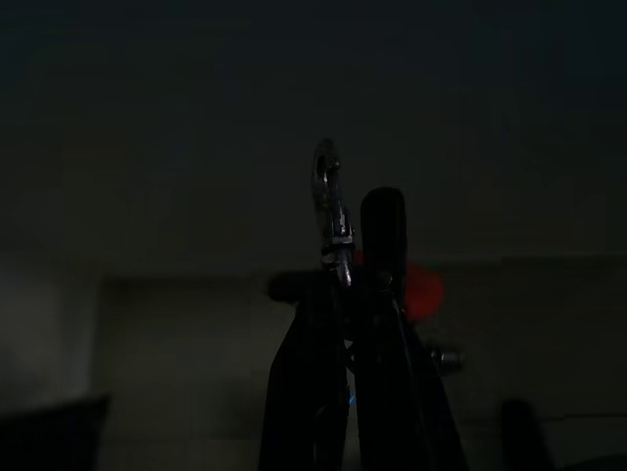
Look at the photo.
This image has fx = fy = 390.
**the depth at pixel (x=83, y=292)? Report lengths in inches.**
30.3 in

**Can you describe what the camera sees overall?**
The scene is very dark, with black gripper fingers reaching up from the bottom of the view. A shiny metal clasp is at their tips, and there is something red just to the right. The background is a plain dark surface above a slightly lighter area.

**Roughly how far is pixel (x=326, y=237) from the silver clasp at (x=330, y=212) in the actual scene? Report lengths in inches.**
0.3 in

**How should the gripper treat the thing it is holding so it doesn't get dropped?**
Keep a steady, firm grip on it and move slowly, since it is slim and smooth.

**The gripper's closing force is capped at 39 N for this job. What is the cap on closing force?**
39 N

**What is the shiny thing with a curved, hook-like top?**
A metal snap-hook clasp

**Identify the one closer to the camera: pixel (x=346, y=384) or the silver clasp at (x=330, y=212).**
pixel (x=346, y=384)

